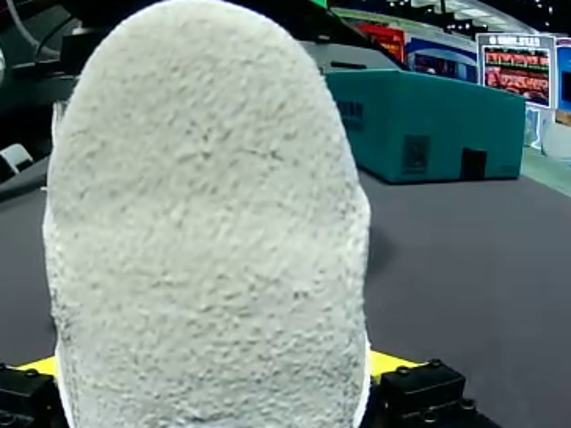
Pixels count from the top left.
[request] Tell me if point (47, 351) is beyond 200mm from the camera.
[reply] No.
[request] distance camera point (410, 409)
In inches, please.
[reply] Approximately 2.6in.
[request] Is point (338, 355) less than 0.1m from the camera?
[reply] Yes.
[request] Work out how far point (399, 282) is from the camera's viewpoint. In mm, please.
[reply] Approximately 205mm.
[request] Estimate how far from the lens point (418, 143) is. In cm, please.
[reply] Approximately 39.0cm.
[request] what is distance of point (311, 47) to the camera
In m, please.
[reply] Approximately 2.461m.
